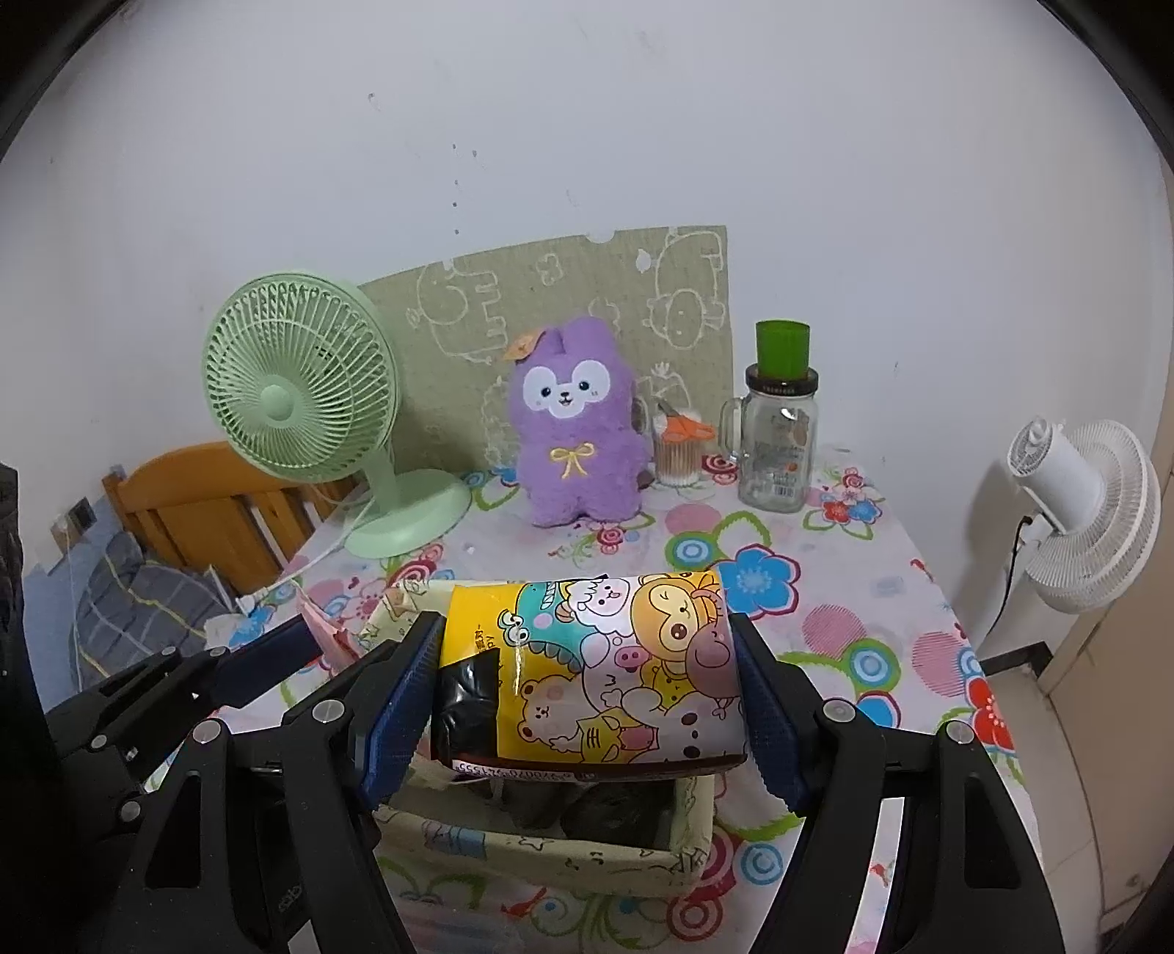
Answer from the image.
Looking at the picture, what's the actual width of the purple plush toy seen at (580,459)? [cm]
Approximately 11.6 centimetres
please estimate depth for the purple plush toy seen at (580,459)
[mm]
Approximately 435 millimetres
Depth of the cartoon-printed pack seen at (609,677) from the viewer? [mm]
Approximately 95 millimetres
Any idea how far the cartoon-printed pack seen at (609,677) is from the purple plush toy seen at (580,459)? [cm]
Approximately 35.0 centimetres
